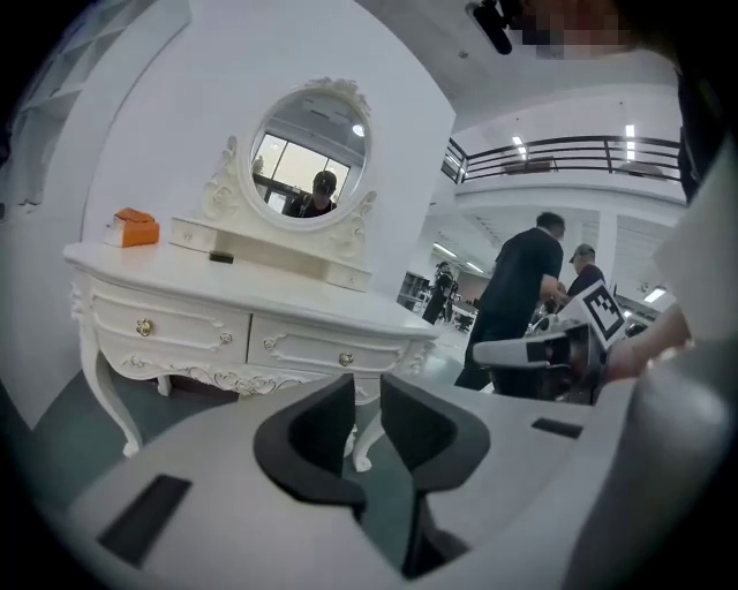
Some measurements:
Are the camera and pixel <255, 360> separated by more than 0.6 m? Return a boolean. False
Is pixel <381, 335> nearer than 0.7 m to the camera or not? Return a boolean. True
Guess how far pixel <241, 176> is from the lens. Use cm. 47.1
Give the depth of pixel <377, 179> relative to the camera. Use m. 0.698
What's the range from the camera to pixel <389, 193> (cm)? 75.0
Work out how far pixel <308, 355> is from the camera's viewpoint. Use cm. 35.4
